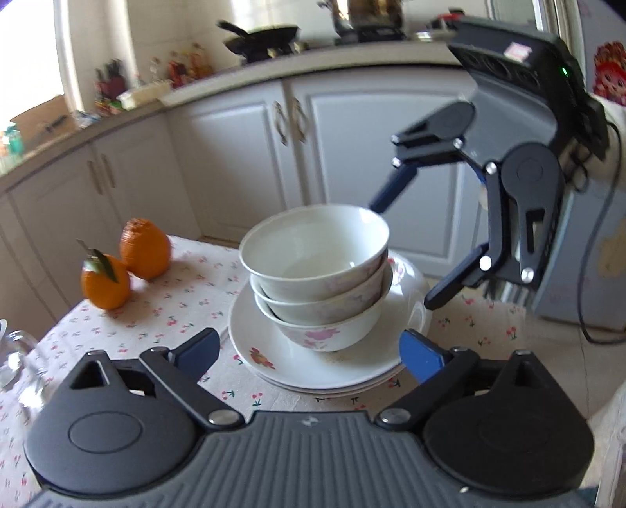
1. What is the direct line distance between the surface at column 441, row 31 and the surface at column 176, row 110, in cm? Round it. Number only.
102
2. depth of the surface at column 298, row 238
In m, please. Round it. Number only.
0.25
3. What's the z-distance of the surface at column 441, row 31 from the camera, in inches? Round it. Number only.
20
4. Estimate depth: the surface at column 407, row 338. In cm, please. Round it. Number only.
13
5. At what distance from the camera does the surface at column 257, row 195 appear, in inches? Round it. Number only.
43
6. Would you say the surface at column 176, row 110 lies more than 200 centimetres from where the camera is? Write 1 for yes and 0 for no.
0
